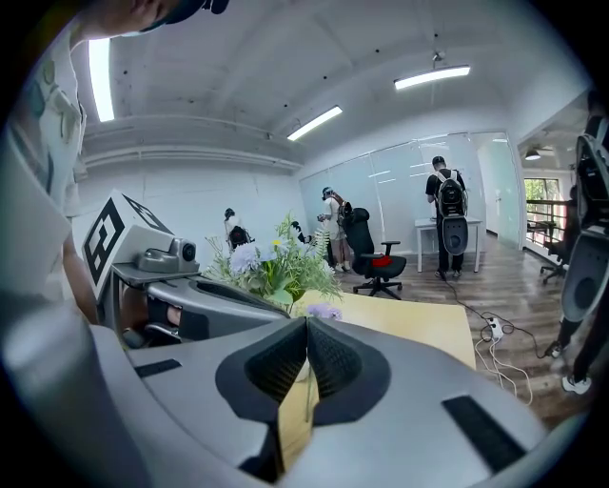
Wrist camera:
1. I'd like to know the distance between the spot at [407, 186] and the spot at [438, 293]. Measure in meters. A rough figure will do. Answer in a sentence.
That's roughly 2.5 meters.
2. I'd like to know the distance between the spot at [246, 218] and the spot at [417, 278]. Measure in meters. A rough figure will do. Answer in a sentence.
That's roughly 3.9 meters.
3. I'd like to know the distance between the spot at [344, 168] and the spot at [383, 221]. Measure in meters. A rough figure will do. Answer in a sentence.
That's roughly 1.8 meters.
4. What's the camera's distance to the spot at [246, 218] in meters? A rough figure will do. Tell me briefly.
Roughly 3.6 meters from the viewpoint.
5. Checking: how far is the spot at [417, 278] from my camera right now in meters? A rough figure will do. Answer in a sentence.
Its depth is about 2.0 meters.
